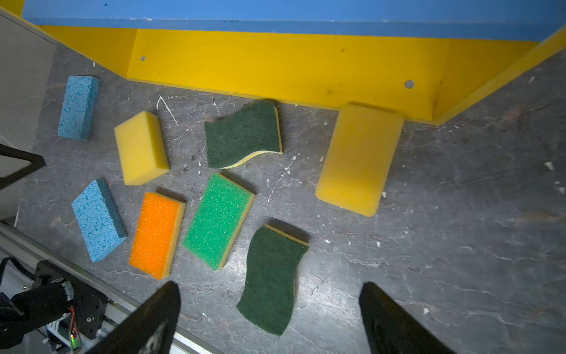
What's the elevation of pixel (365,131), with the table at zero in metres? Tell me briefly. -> Its height is 0.026 m.
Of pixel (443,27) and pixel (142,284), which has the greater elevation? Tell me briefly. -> It's pixel (443,27).
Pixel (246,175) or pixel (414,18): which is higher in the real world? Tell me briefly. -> Pixel (414,18) is higher.
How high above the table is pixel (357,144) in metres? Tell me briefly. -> It's 0.026 m up.
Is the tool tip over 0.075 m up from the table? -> Yes.
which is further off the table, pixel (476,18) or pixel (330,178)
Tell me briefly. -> It's pixel (476,18).
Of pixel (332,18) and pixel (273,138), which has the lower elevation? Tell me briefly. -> It's pixel (273,138).
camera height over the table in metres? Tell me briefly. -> The camera is at 0.272 m.
